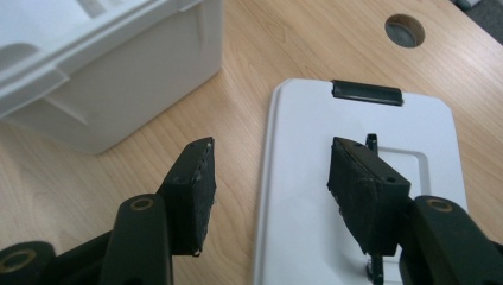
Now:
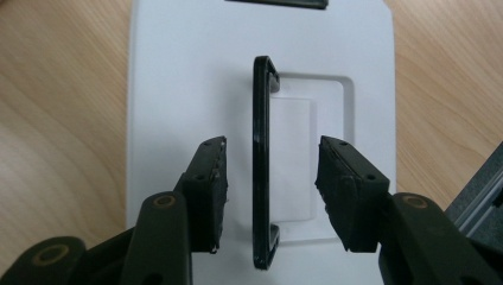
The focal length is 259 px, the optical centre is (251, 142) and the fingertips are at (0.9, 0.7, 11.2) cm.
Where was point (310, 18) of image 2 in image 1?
[391, 111]
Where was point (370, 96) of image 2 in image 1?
[441, 168]
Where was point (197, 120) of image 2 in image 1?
[315, 175]
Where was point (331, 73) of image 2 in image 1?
[409, 148]
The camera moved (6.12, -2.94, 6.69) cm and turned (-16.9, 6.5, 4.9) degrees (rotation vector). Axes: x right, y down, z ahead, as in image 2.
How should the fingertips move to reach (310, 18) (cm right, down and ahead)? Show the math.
Same point in image 1: (391, 111)
Lens distortion: small
Corrected for the turn = (391, 111) rotated by (16.9, -6.5, -4.9) degrees = (359, 21)
Disparity in x = 359 - 310 = 49 px
Pixels from centre = 359 - 251 = 108 px
Depth = (focal length * move right - pixels from centre * move ahead) / disparity = (259 * 6.12 - 108 * 6.69) / 49 = (1585.08 - 722.52) / 49 = 862.56 / 49 = 17.6 cm
Right of the camera = (x - centre x) * depth / focal length = (310 - 251) * 17.6 / 259 = 4.0 cm
Down from the camera = (y - centre y) * depth / focal length = (18 - 142) * 17.6 / 259 = -8.4 cm
From the fingertips = (right, down, depth) - fingertips = (4.0, -8.4, 17.6) - (0.9, 0.7, 11.2) = (3.1, -9.1, 6.4) cm
Is that point where the fingertips would close? no
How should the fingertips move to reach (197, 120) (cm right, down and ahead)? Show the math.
Same point in image 1: (315, 175)
Lens distortion: small
Corrected for the turn = (315, 175) rotated by (16.9, -6.5, -4.9) degrees = (284, 94)
Disparity in x = 284 - 197 = 87 px
Pixels from centre = 284 - 251 = 33 px
Depth = (focal length * move right - pixels from centre * move ahead) / disparity = (259 * 6.12 - 33 * 6.69) / 87 = (1585.08 - 220.77) / 87 = 1364.31 / 87 = 15.7 cm
Right of the camera = (x - centre x) * depth / focal length = (197 - 251) * 15.7 / 259 = -3.3 cm
Down from the camera = (y - centre y) * depth / focal length = (120 - 142) * 15.7 / 259 = -1.3 cm
From the fingertips = (right, down, depth) - fingertips = (-3.3, -1.3, 15.7) - (0.9, 0.7, 11.2) = (-4.2, -2.0, 4.5) cm
Is that point where the fingertips would close? no
